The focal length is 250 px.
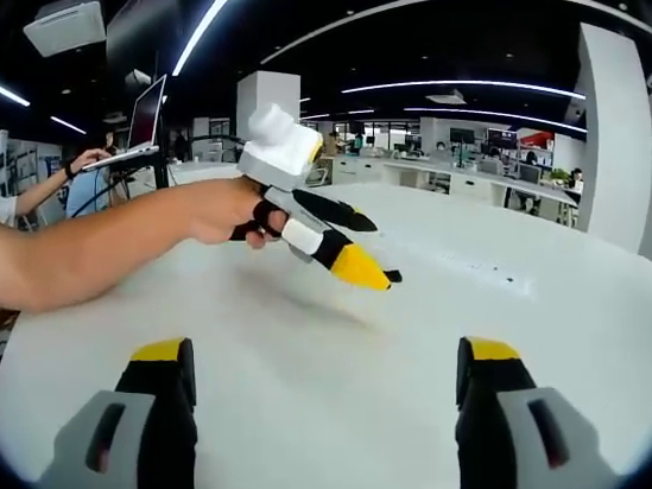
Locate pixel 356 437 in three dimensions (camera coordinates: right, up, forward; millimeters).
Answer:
(18, -113, 114)

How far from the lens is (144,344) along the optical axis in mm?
165

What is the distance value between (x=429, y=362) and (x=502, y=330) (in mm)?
92

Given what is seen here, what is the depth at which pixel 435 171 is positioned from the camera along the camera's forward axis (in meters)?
2.232

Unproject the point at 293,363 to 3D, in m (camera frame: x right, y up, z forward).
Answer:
(-0.024, -0.089, 0.171)

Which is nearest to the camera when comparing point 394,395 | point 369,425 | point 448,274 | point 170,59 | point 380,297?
point 369,425

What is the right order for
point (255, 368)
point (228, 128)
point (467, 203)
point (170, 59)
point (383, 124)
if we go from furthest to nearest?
point (228, 128) → point (383, 124) → point (170, 59) → point (467, 203) → point (255, 368)

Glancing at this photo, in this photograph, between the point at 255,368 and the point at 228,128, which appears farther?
the point at 228,128

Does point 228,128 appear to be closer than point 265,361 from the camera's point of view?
No

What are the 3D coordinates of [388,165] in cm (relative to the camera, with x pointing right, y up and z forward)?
(68.6, 85.5, 257.4)

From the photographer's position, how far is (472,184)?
75.45 inches

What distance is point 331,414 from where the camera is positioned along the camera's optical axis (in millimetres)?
130

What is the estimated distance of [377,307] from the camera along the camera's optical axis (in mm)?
237

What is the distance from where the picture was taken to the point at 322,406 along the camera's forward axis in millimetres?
136

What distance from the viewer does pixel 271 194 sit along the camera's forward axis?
0.727ft

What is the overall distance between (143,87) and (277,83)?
3.868 m

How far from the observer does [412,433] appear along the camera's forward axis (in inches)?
4.40

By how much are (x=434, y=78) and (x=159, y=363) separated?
513.7 centimetres

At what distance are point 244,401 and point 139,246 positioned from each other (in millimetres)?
192

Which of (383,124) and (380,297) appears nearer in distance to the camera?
(380,297)

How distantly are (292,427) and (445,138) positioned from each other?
558.2cm

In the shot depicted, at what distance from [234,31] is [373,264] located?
163.19 inches

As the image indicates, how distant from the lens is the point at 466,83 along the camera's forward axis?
335.6 centimetres
